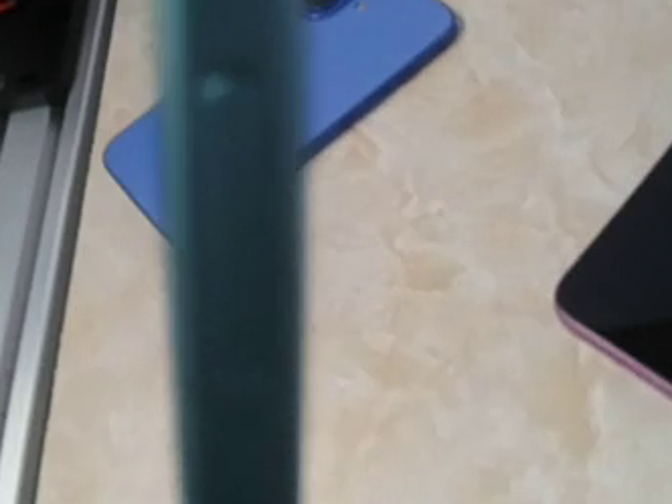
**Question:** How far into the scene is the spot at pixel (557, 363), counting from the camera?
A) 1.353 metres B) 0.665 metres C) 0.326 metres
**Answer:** C

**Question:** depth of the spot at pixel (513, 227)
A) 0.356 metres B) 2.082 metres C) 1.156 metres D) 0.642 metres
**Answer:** A

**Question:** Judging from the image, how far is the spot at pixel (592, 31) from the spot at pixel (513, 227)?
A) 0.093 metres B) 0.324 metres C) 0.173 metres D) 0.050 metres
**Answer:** A

